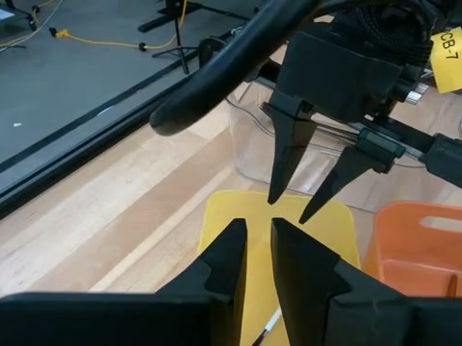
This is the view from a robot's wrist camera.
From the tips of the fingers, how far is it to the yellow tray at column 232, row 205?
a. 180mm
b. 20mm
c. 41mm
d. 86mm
a
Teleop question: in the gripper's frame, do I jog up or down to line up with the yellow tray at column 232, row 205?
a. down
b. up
a
